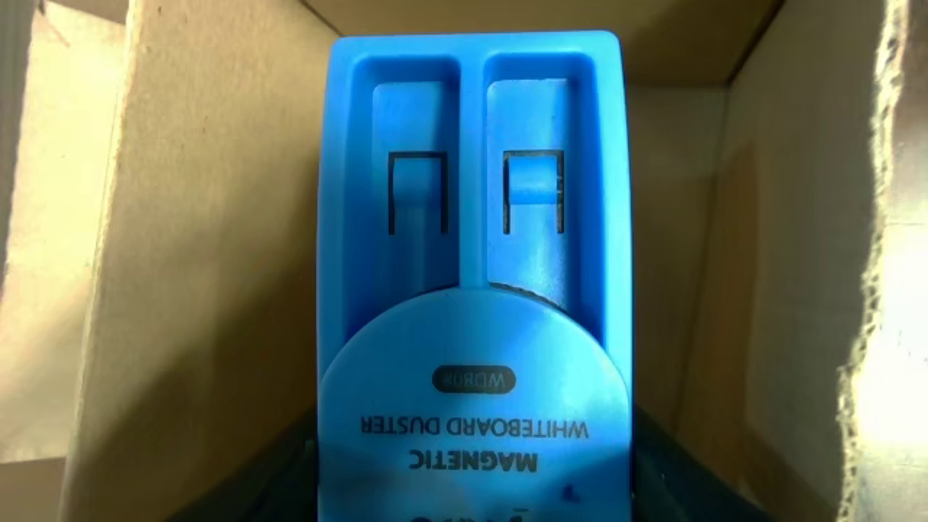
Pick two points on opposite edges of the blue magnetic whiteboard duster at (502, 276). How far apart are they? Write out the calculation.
Actual span ≈ 4.9 cm
Endpoints: (318, 276), (630, 276)
Span in the image = 630 - 318 = 312 px
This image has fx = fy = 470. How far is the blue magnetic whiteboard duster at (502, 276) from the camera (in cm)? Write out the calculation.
Distance from the camera = focal length * actual span / span in the image = 470 * 4.9 / 312 = 7.4 cm
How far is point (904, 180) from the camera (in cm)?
14.0
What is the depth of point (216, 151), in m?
0.126
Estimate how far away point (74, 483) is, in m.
0.106
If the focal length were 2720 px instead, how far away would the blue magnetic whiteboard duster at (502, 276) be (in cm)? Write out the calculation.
Distance from the camera = focal length * actual span / span in the image = 2720 * 4.9 / 312 = 42.7 cm
